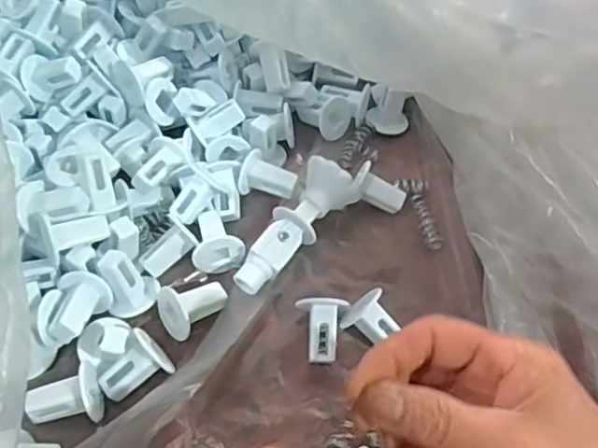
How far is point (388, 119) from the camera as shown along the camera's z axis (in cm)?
48.1

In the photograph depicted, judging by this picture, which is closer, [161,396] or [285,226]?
[161,396]

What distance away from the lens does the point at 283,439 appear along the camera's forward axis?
0.35 metres

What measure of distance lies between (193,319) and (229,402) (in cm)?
5.2

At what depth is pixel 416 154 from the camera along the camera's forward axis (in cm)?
46.8

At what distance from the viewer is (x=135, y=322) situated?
0.37m

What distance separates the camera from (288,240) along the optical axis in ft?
1.29

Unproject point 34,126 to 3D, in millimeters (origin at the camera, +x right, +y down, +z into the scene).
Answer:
(-177, -65, 421)

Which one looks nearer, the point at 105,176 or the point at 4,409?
the point at 4,409

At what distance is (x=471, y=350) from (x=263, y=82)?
0.896ft

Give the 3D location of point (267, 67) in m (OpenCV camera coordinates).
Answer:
(-0.023, -0.114, 0.457)

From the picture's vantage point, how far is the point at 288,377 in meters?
0.37

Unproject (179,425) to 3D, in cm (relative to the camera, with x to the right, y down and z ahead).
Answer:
(-6.5, 11.1, 34.5)

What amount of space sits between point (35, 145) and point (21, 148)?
0.43 inches

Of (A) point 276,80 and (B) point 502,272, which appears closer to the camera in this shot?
(B) point 502,272

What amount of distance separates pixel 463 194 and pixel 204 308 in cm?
18.4

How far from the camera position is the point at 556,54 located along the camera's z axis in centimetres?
35.6

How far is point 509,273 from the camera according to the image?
380 mm

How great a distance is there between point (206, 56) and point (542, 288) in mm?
275

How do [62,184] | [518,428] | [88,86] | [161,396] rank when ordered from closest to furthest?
[518,428] → [161,396] → [62,184] → [88,86]

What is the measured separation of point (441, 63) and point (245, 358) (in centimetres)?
21.2

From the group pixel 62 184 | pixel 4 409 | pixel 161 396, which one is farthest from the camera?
pixel 62 184

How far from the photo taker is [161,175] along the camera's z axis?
1.354ft
